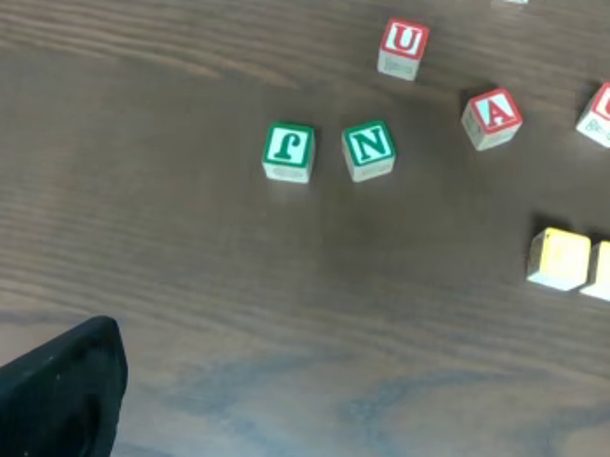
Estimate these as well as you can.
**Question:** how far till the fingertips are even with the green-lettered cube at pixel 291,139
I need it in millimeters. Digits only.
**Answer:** 271

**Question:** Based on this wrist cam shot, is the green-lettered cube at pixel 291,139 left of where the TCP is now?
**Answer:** yes

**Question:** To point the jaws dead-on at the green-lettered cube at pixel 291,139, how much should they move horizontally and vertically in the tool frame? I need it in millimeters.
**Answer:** 60 to the left and 88 down

